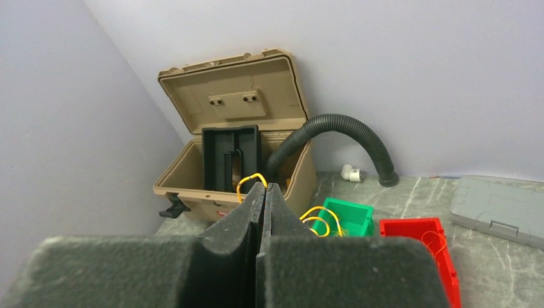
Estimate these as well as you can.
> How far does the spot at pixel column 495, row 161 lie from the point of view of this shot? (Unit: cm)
65.8
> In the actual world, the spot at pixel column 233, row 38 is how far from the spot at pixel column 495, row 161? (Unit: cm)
70.1
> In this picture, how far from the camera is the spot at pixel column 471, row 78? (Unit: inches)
21.7
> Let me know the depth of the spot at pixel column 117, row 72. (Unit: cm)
85.4
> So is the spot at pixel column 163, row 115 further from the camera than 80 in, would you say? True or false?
false
